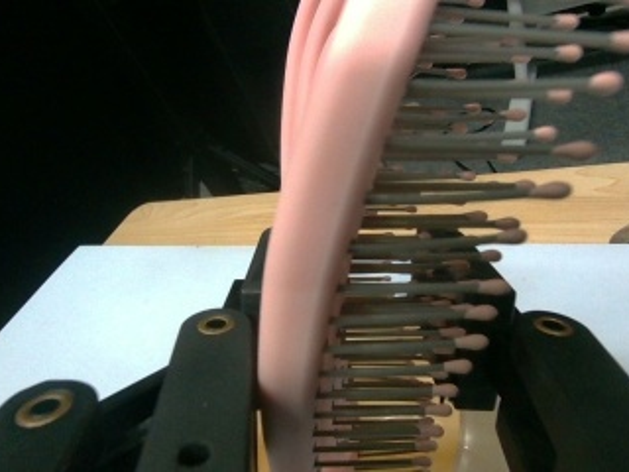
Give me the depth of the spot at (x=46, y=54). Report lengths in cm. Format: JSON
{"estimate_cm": 108.8}
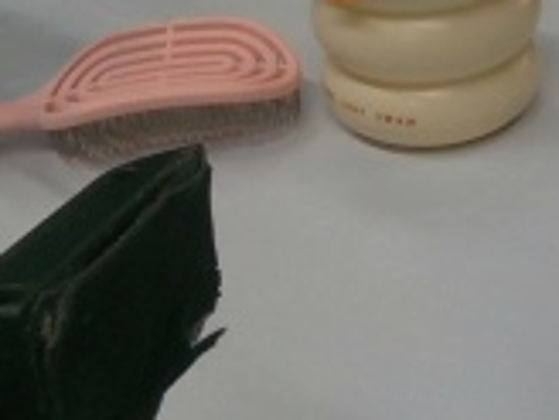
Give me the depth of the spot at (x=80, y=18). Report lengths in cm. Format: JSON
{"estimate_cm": 50.8}
